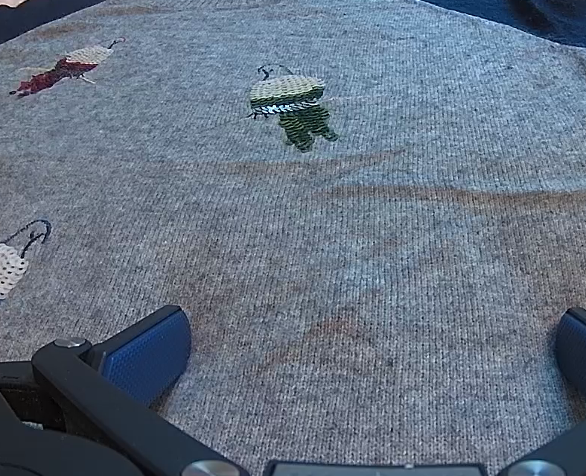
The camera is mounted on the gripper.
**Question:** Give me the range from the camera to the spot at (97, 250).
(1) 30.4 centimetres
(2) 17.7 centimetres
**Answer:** 2

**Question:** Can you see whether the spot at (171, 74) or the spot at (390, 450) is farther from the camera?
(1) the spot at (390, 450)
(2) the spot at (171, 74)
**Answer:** 2

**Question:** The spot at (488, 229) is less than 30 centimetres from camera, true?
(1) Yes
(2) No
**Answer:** 1

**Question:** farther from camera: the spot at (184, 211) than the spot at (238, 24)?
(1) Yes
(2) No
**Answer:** 2

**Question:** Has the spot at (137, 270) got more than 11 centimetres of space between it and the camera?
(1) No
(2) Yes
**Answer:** 2

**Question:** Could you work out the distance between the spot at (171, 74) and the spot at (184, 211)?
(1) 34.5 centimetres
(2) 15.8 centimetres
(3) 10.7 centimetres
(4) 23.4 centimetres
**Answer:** 3

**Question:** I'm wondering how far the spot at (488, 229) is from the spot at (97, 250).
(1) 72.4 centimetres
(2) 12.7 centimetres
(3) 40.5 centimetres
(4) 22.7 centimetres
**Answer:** 2

